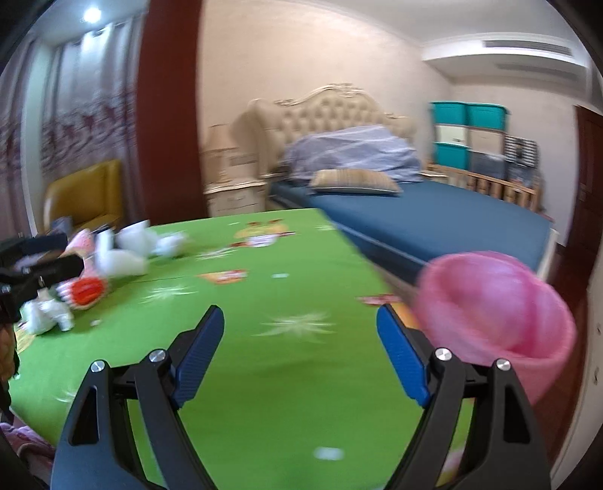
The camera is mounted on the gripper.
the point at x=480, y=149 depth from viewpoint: 2172 millimeters.
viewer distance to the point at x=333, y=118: 2067 millimeters.
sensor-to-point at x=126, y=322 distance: 223 millimeters.
